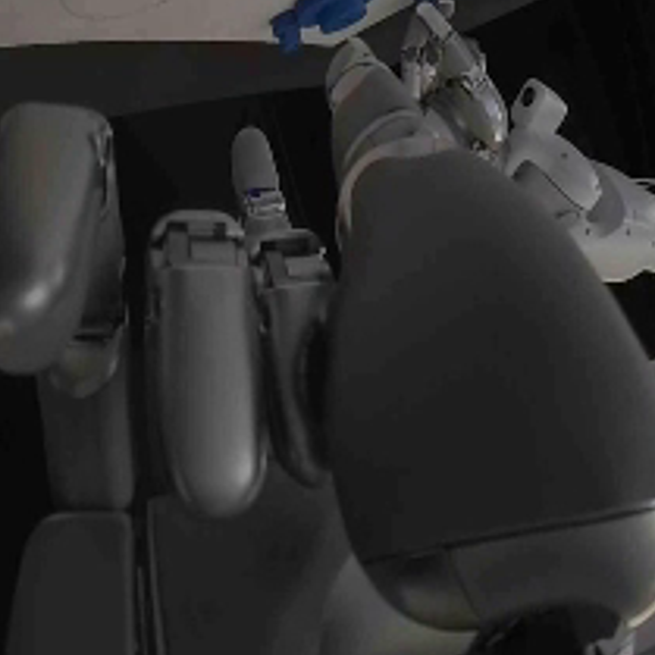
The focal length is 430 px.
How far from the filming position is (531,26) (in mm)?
990

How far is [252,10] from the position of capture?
0.227 meters

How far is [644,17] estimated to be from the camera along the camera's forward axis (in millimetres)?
944

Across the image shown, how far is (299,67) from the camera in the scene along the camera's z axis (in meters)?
0.444

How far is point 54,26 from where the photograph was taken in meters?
0.144

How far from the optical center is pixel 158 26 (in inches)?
7.61

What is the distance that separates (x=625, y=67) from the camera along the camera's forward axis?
1.026m

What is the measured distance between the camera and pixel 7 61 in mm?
152
